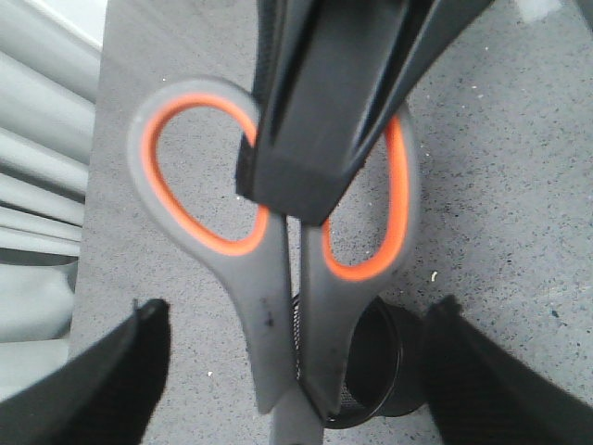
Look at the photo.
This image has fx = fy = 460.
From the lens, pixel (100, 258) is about twenty-four inches away.
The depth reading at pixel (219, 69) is twenty-four inches.
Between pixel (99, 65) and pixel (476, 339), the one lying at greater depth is pixel (99, 65).
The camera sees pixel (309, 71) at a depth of four inches.
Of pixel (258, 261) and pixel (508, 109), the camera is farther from pixel (508, 109).
